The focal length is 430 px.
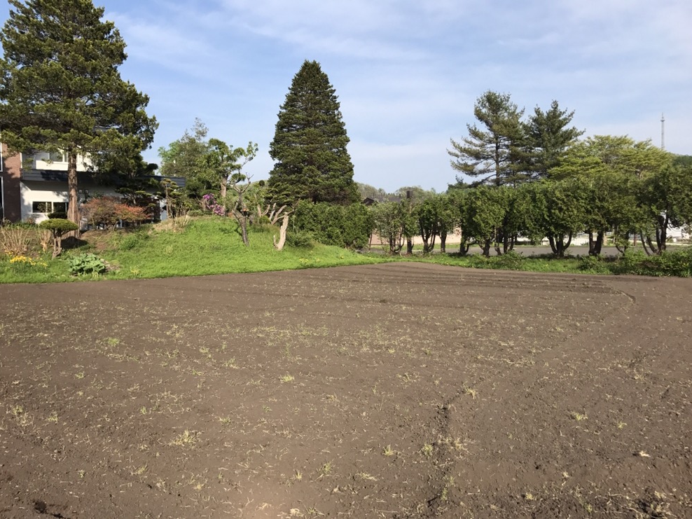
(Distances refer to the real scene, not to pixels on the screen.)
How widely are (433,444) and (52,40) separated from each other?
61.2ft

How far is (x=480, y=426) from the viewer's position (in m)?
3.21

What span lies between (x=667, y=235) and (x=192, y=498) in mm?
17367

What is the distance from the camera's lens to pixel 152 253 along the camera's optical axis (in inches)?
597

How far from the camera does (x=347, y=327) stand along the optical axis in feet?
21.2

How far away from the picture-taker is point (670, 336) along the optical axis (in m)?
5.80

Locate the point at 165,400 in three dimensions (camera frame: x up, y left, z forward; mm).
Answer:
(-1188, 1515, 3637)

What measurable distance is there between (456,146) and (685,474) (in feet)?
115

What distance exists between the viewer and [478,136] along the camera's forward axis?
113 feet

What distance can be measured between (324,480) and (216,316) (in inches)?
200

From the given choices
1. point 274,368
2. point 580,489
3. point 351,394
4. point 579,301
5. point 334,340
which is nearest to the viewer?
point 580,489

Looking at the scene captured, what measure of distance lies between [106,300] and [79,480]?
22.8 feet

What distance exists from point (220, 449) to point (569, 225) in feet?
51.3

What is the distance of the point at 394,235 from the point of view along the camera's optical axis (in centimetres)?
2186

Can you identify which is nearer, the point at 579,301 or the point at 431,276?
the point at 579,301

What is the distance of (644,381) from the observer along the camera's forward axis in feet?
13.5

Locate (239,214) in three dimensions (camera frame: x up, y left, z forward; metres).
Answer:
(1.80, 4.25, 17.32)

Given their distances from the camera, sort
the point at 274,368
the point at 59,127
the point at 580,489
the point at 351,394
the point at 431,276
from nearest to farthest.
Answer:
the point at 580,489 → the point at 351,394 → the point at 274,368 → the point at 431,276 → the point at 59,127

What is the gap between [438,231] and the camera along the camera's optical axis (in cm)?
2066

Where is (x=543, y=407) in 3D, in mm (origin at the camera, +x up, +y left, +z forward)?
(-1217, -1630, 3562)

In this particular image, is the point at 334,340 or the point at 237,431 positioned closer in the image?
the point at 237,431

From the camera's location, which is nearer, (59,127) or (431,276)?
(431,276)

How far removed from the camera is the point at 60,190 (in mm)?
20865
